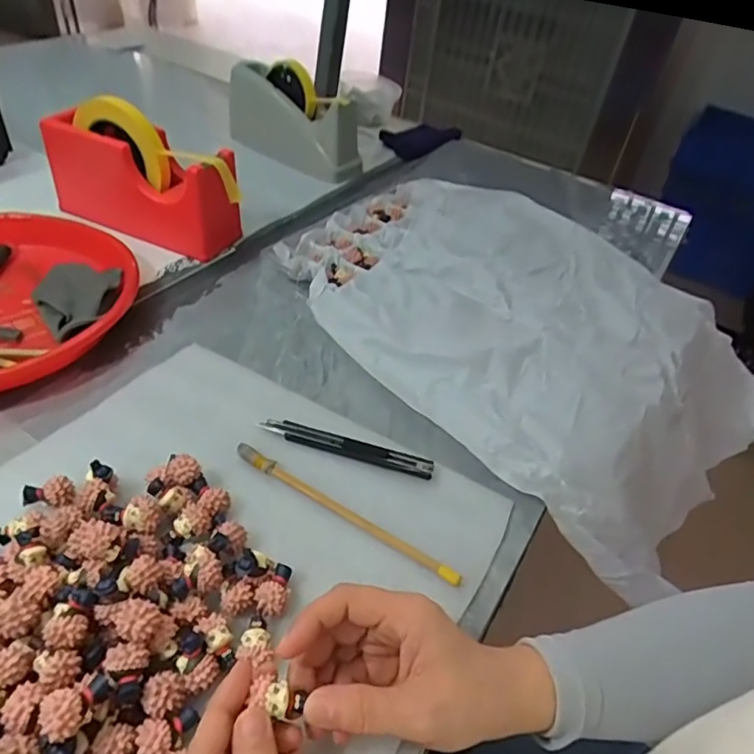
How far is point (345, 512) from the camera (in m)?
0.385
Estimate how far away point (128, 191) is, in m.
0.574
